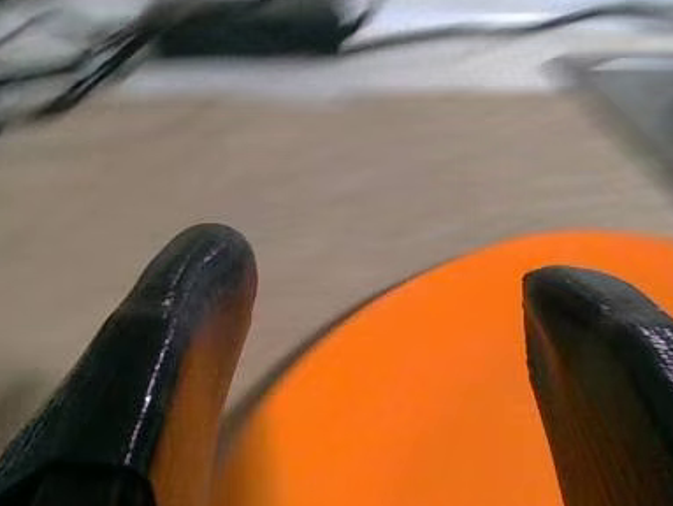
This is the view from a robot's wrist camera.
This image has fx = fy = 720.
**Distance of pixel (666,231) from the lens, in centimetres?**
Maybe 32.8 centimetres.

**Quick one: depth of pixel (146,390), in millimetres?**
Approximately 65 millimetres.

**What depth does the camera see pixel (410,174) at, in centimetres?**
Pixel (410,174) sits about 35.9 centimetres away.

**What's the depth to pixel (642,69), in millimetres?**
About 489 millimetres.

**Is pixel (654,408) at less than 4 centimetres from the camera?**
No

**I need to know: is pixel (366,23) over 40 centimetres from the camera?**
Yes

